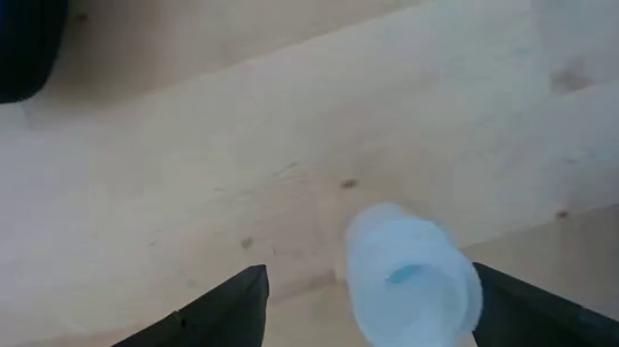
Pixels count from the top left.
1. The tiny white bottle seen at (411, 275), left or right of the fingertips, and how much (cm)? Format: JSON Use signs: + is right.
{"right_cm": 1.1}
